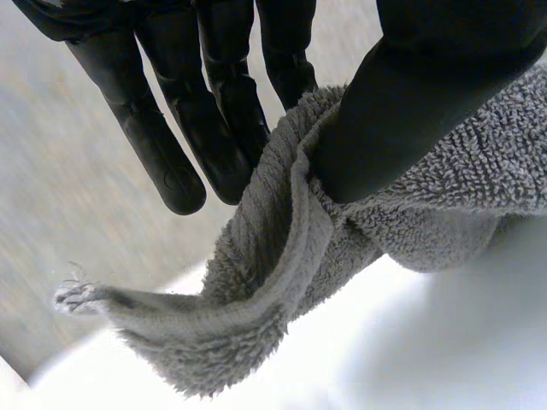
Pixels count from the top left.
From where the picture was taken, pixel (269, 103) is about 706 mm away.
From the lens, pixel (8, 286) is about 561 mm away.
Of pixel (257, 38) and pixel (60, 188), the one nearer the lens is pixel (60, 188).
